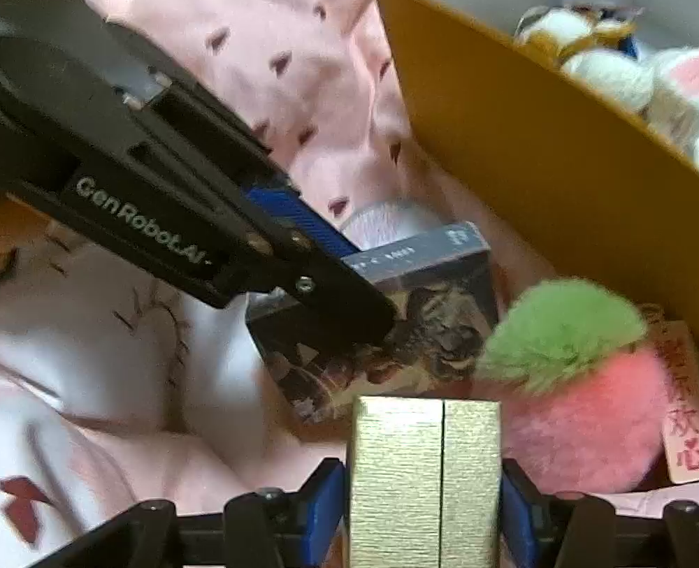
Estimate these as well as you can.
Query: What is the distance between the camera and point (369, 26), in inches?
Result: Roughly 12.1 inches.
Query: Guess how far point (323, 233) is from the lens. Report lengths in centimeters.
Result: Roughly 18.0 centimeters.
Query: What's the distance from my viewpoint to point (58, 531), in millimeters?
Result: Roughly 137 millimeters.
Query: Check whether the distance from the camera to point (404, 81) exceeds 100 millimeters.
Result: Yep.
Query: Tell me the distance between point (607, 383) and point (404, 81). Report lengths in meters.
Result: Roughly 0.169 meters.
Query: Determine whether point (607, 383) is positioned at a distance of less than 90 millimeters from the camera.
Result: Nope.
